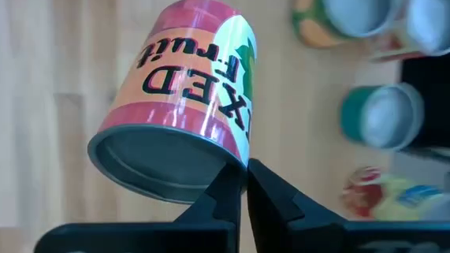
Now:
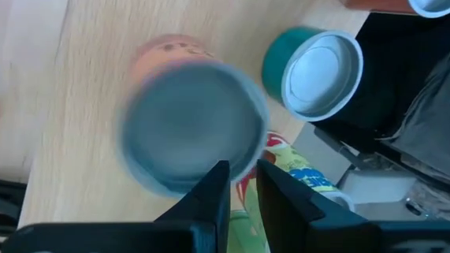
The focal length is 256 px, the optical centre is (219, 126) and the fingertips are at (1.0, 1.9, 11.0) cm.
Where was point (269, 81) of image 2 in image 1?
[350, 133]
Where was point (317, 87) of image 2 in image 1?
[388, 124]
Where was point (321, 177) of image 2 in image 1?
[429, 189]
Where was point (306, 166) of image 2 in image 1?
[412, 184]
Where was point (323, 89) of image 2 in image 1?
[394, 123]
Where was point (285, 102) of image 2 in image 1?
[369, 143]
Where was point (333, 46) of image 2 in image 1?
[389, 93]
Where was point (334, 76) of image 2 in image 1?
[398, 111]
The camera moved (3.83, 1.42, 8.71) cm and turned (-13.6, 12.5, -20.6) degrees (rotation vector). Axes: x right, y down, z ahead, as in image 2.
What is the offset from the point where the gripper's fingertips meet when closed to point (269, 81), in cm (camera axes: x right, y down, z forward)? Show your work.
Same point in image 1: (350, 133)
Lens distortion: small
Corrected for the turn = (350, 133) rotated by (13.6, -12.5, 20.6) degrees = (287, 108)
Shift in y = 108 − 81 = 27 px
Pixels from centre = 108 − 126 = -18 px
Depth = (focal length × move down − pixels from centre × move ahead) ÷ shift = (256 × 1.42 − (-18) × 8.71) ÷ 27 = (363.52 − (-156.78)) ÷ 27 = 520.3 ÷ 27 = 19.3 cm
Right of the camera = (x − centre x) × depth ÷ focal length = (269 − 219) × 19.3 ÷ 256 = 3.8 cm
Down from the camera = (y − centre y) × depth ÷ focal length = (81 − 126) × 19.3 ÷ 256 = -3.4 cm
From the fingertips = (right, down, depth) − fingertips = (3.8, -3.4, 19.3) − (1.0, 1.9, 11.0) = (2.8, -5.3, 8.3) cm
Between the fingers? no
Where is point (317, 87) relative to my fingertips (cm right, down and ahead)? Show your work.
Same point in image 1: (388, 124)
Lens distortion: small
Corrected for the turn = (388, 124) rotated by (13.6, -12.5, 20.6) degrees = (320, 112)
Shift in y = 112 − 87 = 25 px
Pixels from centre = 112 − 126 = -14 px
Depth = (focal length × move down − pixels from centre × move ahead) ÷ shift = (256 × 1.42 − (-14) × 8.71) ÷ 25 = (363.52 − (-121.94)) ÷ 25 = 485.46 ÷ 25 = 19.4 cm
Right of the camera = (x − centre x) × depth ÷ focal length = (317 − 219) × 19.4 ÷ 256 = 7.4 cm
Down from the camera = (y − centre y) × depth ÷ focal length = (87 − 126) × 19.4 ÷ 256 = -3.0 cm
From the fingertips = (right, down, depth) − fingertips = (7.4, -3.0, 19.4) − (1.0, 1.9, 11.0) = (6.4, -4.9, 8.4) cm
Between the fingers? no
